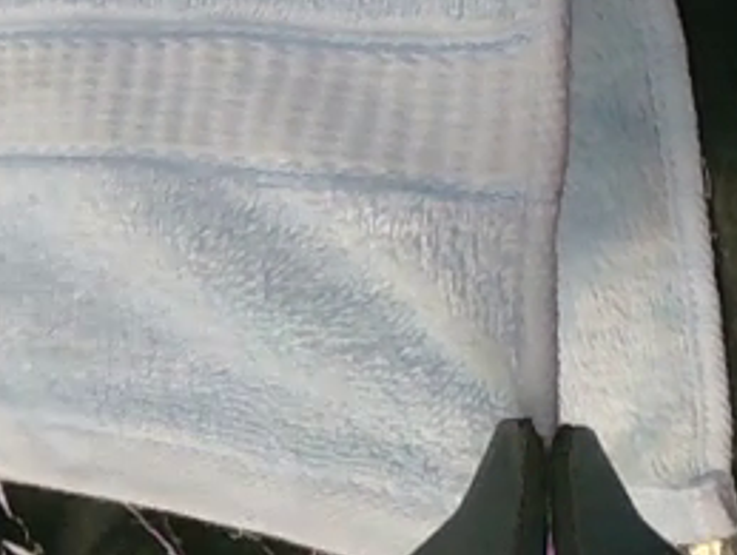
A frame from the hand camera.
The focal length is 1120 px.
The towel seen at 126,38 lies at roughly 205mm from the camera.
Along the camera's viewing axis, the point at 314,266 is 205mm out.
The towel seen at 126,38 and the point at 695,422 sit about 130mm from each other.
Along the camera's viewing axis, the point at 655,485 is 232mm out.
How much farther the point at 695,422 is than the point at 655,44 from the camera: 34mm.
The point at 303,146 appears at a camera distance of 195mm.
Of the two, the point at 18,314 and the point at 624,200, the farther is the point at 18,314.
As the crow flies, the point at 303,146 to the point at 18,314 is 90mm.
